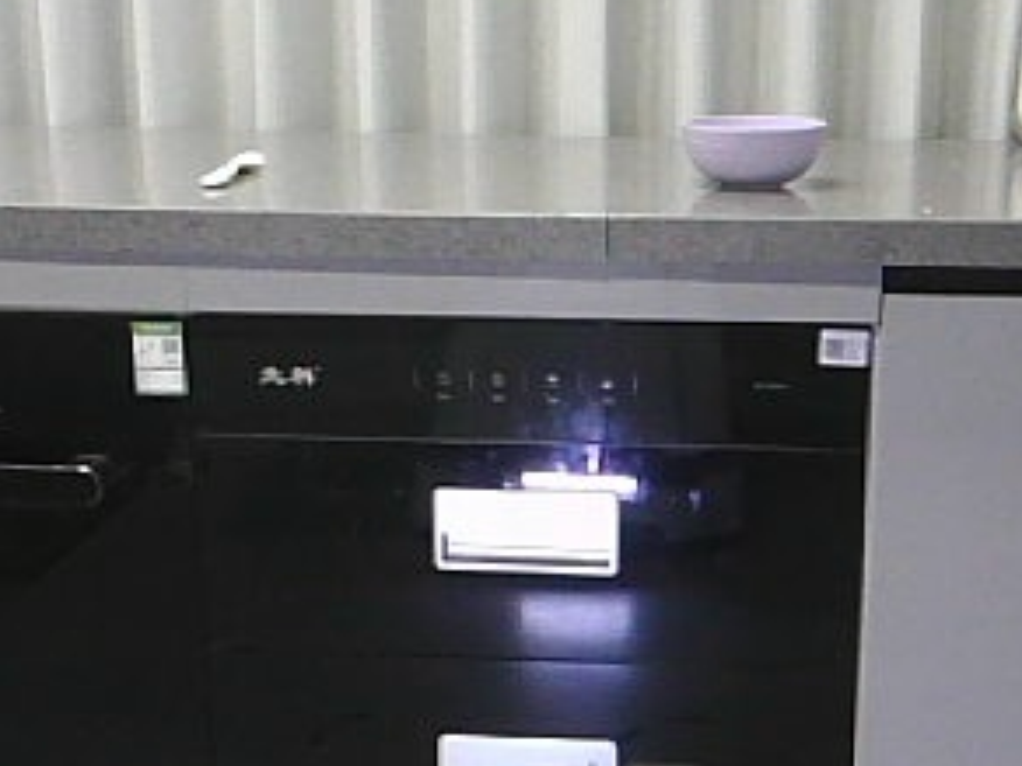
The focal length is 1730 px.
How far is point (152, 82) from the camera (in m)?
2.046
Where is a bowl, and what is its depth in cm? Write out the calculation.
Position in the image: (754, 152)
Opposite edges: (691, 152), (817, 152)
Size in pixels = 817 - 691 = 126 px
Real size ~ 11.0 cm
Depth = focal length * real size / size in pixels = 1730 * 11.0 / 126 = 151.0 cm
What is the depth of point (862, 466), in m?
1.450
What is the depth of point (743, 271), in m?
1.409
